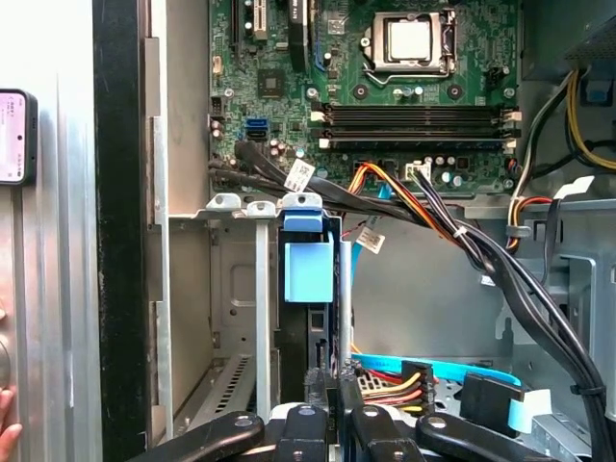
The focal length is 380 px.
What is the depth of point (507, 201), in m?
0.313
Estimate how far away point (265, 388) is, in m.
0.173
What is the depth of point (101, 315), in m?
0.151
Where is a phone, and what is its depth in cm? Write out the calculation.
Pixel: (14, 135)
Opposite edges: (18, 89), (18, 184)
Size in the image = 184 - 89 = 95 px
True size ~ 7.7 cm
Depth = focal length * true size / size in the image = 380 * 7.7 / 95 = 30.8 cm
